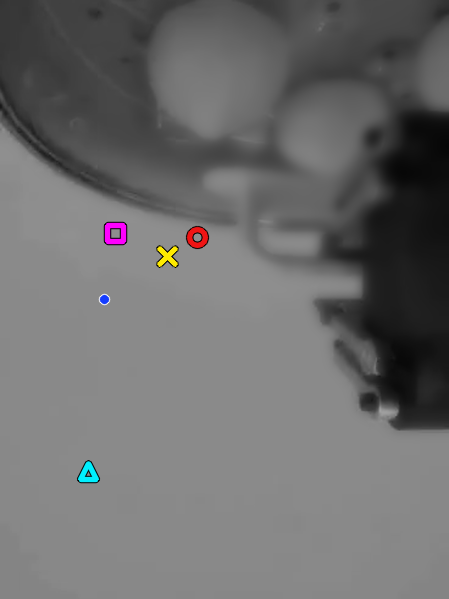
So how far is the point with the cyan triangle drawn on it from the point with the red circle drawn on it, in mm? 302 millimetres
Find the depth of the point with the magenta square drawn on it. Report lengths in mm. 492 millimetres
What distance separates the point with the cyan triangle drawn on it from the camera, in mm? 445 millimetres
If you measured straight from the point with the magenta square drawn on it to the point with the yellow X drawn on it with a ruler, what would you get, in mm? 69 millimetres
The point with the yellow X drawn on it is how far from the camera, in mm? 502 millimetres
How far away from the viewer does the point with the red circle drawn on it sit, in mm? 513 millimetres
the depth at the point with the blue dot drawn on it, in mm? 480 millimetres
